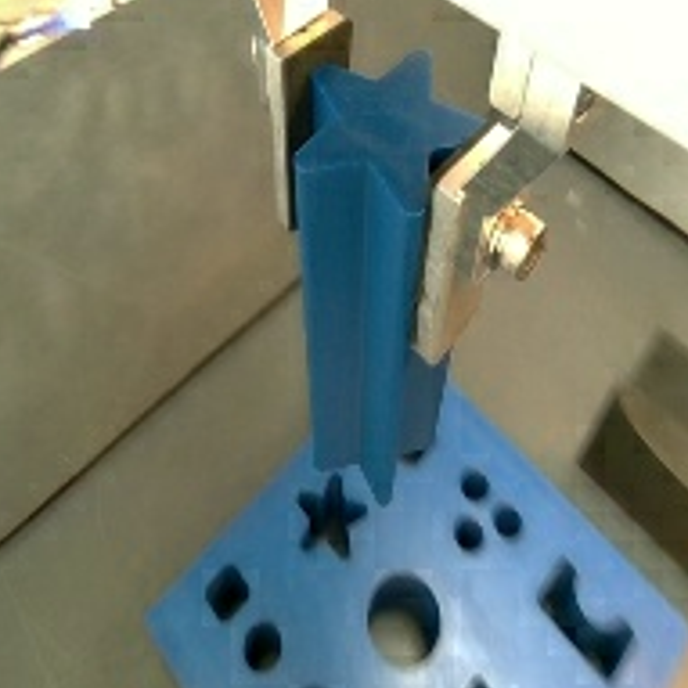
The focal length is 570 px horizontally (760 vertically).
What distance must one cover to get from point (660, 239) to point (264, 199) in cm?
38.5

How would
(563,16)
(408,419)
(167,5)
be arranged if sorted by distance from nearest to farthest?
(563,16) < (408,419) < (167,5)

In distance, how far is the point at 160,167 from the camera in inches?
17.59

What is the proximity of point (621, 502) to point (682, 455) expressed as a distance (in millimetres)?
62

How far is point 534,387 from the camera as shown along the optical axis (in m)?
0.473

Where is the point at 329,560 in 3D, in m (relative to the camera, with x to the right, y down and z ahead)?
(-0.009, 0.100, 0.345)

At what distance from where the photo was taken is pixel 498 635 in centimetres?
32.5

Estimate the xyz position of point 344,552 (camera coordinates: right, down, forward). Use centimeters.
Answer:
(0.0, 9.9, 35.1)

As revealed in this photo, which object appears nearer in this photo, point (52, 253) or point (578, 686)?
point (578, 686)

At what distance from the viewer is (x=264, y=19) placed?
12.9 cm

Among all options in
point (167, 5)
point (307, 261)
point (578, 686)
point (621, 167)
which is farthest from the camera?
point (621, 167)

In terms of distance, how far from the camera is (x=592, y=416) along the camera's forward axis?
1.509 feet

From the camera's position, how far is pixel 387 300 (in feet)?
0.420

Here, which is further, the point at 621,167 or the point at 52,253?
the point at 621,167

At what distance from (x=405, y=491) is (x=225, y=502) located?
0.455 feet

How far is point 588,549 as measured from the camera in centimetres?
35.1

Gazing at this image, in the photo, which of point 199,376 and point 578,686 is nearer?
point 578,686

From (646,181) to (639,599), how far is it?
37.2cm

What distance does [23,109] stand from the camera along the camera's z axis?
0.398 metres

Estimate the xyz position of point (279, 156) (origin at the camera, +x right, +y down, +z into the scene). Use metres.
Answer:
(-0.016, -0.036, 0.144)

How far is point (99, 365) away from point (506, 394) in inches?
12.78

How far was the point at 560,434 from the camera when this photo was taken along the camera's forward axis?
0.451 metres

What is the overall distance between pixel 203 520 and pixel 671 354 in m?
0.391
